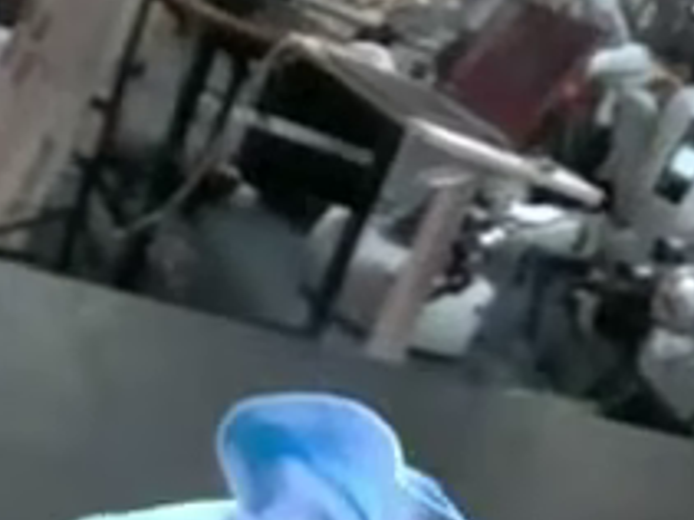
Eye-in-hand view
the surface at [67, 357] distance from viewpoint (metres) = 0.52
the surface at [281, 51] → the surface at [67, 357] length (metres) = 1.69
the surface at [281, 51] depth estimate (metres) = 2.15
the surface at [370, 205] vs the surface at [675, 396] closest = surface at [675, 396]
depth to the surface at [636, 452] (metres) = 0.72
the surface at [432, 24] depth (metres) = 3.21
the surface at [175, 386] z-depth (metres) = 0.54
